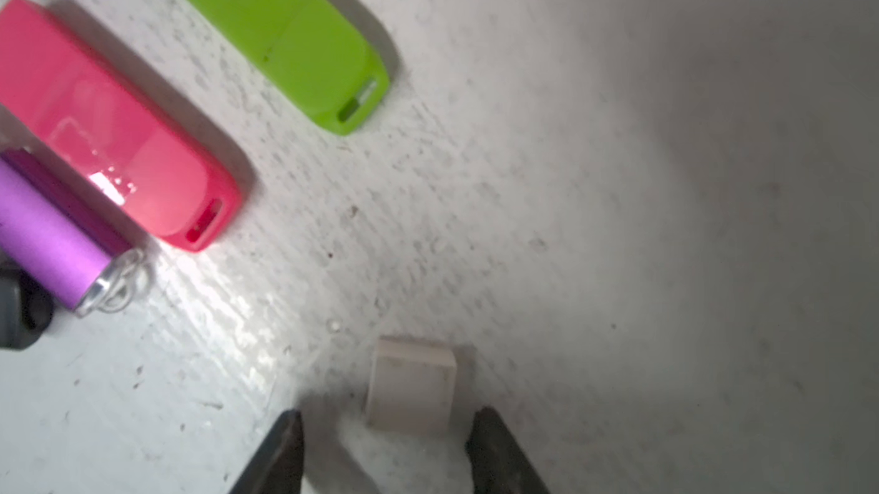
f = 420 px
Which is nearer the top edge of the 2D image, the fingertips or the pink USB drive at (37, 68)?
The pink USB drive at (37, 68).
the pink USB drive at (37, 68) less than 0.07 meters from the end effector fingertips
No.
